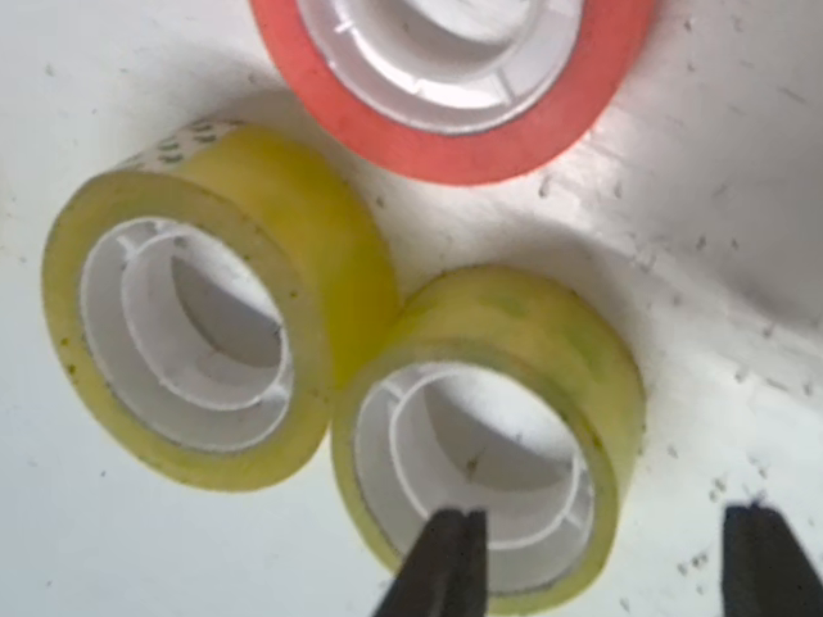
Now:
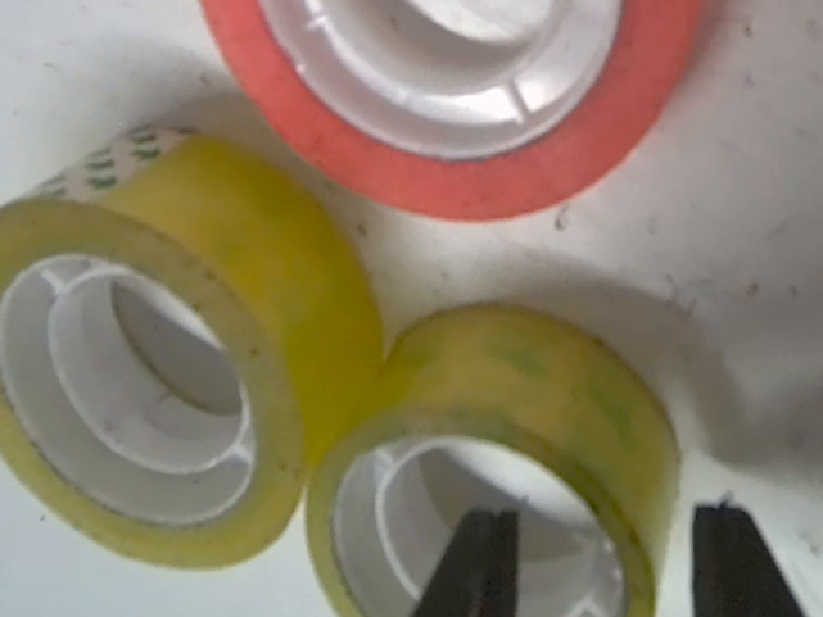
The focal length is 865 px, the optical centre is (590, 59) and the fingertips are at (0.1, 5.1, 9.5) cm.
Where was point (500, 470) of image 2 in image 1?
[490, 402]
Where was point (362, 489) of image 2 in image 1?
[377, 418]
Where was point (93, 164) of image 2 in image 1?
[161, 148]
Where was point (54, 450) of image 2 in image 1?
[124, 391]
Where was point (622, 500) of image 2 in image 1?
[590, 415]
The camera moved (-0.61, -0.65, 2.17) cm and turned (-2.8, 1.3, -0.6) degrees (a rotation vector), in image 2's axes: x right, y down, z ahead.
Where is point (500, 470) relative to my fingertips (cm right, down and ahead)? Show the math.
In image 1: (490, 402)
Lens distortion: small
Without the rotation = (490, 402) rotated by (2.8, -1.3, 0.6) degrees = (469, 354)
Parallax in y = 354 − 470 = -116 px
Pixels from centre = 354 − 59 = 295 px
Depth = (focal length × move down − pixels from centre × move ahead) ÷ parallax = (865 × (-0.65) − 295 × 2.17) ÷ (-116) = (-562.25 − 640.15) ÷ (-116) = -1202.4 ÷ (-116) = 10.4 cm
Right of the camera ≈ -1.1 cm
Down from the camera ≈ 4.6 cm
From the fingertips = (right, down, depth) − fingertips = (-1.1, 4.6, 10.4) − (0.1, 5.1, 9.5) = (-1.2, -0.5, 0.9) cm
Between the fingers? maybe
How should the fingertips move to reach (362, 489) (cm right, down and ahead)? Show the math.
In image 1: (377, 418)
Lens distortion: small
Without the rotation = (377, 418) rotated by (2.8, -1.3, 0.6) degrees = (357, 369)
Parallax in y = 369 − 489 = -120 px
Pixels from centre = 369 − 59 = 310 px
Depth = (focal length × move down − pixels from centre × move ahead) ÷ parallax = (865 × (-0.65) − 310 × 2.17) ÷ (-120) = (-562.25 − 672.7) ÷ (-120) = -1234.95 ÷ (-120) = 10.3 cm
Right of the camera ≈ -2.7 cm
Down from the camera ≈ 4.8 cm
From the fingertips = (right, down, depth) − fingertips = (-2.7, 4.8, 10.3) − (0.1, 5.1, 9.5) = (-2.8, -0.3, 0.8) cm
Between the fingers? maybe
